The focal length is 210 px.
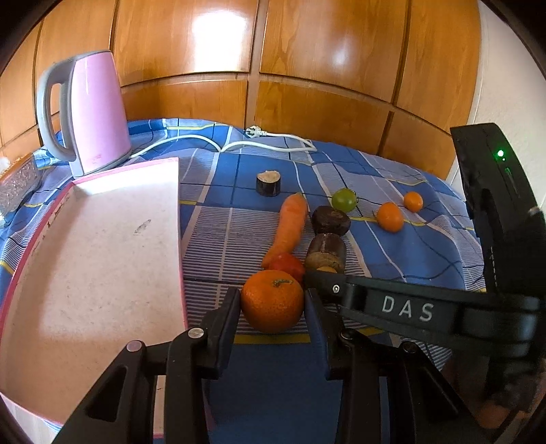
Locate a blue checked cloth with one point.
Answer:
(392,246)

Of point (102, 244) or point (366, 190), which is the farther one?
point (366, 190)

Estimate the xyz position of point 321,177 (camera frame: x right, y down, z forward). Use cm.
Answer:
(8.4, -10.1, 33.5)

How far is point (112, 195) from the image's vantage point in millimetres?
225

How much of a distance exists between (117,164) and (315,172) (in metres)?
0.367

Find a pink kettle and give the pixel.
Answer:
(92, 109)

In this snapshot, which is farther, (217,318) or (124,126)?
(124,126)

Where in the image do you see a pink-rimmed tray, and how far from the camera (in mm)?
(102, 256), 152 mm

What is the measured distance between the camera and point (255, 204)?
253 millimetres

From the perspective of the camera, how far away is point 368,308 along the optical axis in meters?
0.068

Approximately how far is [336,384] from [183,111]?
22.66 inches

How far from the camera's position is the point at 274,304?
10.5cm

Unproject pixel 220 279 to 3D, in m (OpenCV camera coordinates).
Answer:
(-0.040, 0.033, 0.160)

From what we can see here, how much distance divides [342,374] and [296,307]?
0.050 m

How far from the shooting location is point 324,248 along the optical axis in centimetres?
16.0

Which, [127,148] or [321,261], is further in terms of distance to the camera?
[127,148]

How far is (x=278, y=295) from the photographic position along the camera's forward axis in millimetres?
108

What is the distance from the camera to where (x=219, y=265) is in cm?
17.2

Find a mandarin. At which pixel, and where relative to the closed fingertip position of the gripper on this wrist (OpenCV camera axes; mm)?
[272,301], offset (1, -2, -25)

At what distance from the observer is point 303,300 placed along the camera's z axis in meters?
0.115

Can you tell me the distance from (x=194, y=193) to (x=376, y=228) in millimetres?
240
